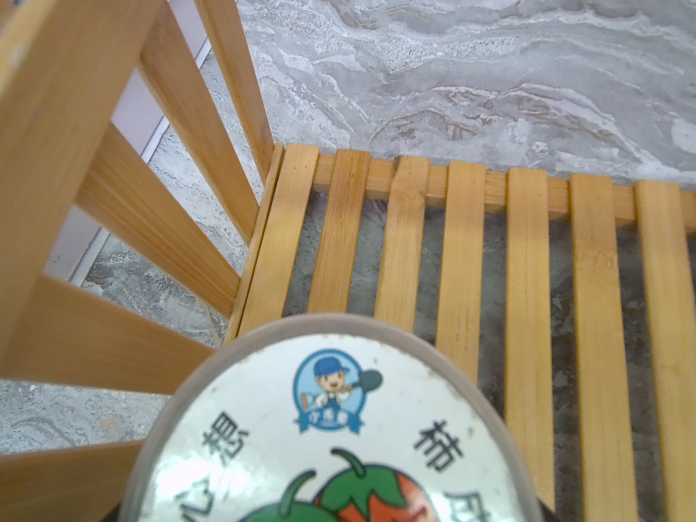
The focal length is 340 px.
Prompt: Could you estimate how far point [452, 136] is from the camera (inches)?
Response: 8.6 inches

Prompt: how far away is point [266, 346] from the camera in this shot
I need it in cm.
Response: 6.8 centimeters

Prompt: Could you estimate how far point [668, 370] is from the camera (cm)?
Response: 15.0 centimeters

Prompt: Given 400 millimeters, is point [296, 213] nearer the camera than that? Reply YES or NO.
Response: YES

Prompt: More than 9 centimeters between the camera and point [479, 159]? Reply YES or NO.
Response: YES

